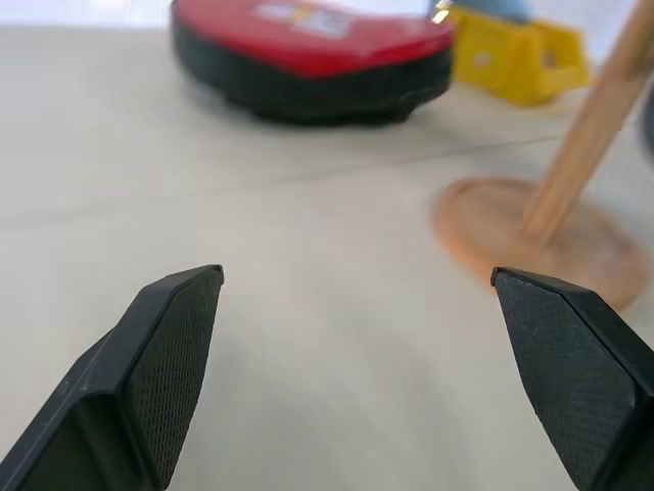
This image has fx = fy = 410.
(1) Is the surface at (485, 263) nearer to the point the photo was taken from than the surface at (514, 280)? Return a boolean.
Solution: false
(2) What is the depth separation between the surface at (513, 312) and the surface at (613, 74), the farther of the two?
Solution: about 91 mm
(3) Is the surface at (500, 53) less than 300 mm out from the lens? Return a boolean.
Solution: false
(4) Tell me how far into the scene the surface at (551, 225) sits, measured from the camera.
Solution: about 233 mm
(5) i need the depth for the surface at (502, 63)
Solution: about 471 mm
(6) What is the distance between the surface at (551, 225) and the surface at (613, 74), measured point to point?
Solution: about 84 mm
